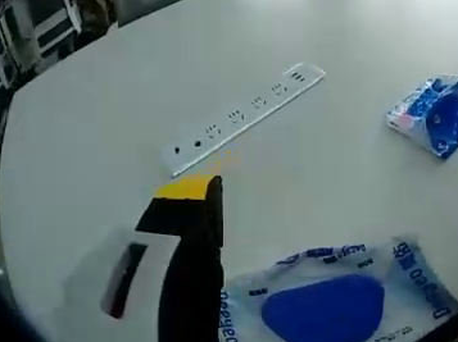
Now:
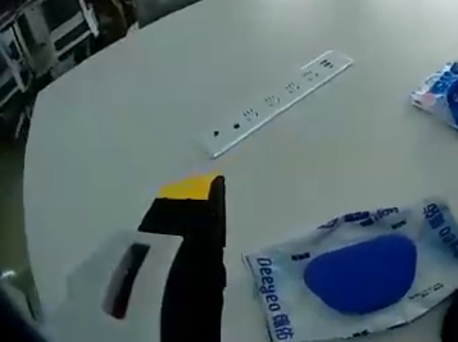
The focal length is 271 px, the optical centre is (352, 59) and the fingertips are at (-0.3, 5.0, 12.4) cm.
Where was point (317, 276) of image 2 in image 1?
[275, 313]
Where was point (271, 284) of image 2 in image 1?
[228, 318]
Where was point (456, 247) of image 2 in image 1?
[427, 291]
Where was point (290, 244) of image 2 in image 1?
[247, 278]
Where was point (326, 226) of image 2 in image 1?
[285, 261]
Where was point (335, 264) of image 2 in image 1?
[295, 302]
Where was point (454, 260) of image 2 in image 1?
[426, 304]
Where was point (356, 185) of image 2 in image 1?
[320, 217]
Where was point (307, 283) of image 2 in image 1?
[264, 320]
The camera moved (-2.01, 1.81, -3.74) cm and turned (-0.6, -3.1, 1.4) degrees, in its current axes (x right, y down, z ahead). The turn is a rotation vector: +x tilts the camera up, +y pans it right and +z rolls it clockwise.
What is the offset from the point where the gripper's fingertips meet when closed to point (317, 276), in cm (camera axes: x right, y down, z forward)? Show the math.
In image 1: (275, 313)
Lens distortion: too large to triangulate
Depth by eye ≈ 19.0 cm
Right of the camera ≈ -3.2 cm
Down from the camera ≈ 20.1 cm
Offset = (right, down, depth) - fingertips = (-3.2, 20.1, 19.0) - (-0.3, 5.0, 12.4) = (-2.9, 15.1, 6.6) cm
Would the fingertips close on that exact spot? no
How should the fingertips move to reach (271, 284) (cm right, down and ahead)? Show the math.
In image 1: (228, 318)
Lens distortion: too large to triangulate
Depth by eye ≈ 17.4 cm
Right of the camera ≈ -7.4 cm
Down from the camera ≈ 20.5 cm
Offset = (right, down, depth) - fingertips = (-7.4, 20.5, 17.4) - (-0.3, 5.0, 12.4) = (-7.1, 15.5, 5.0) cm
Would the fingertips close on that exact spot? no
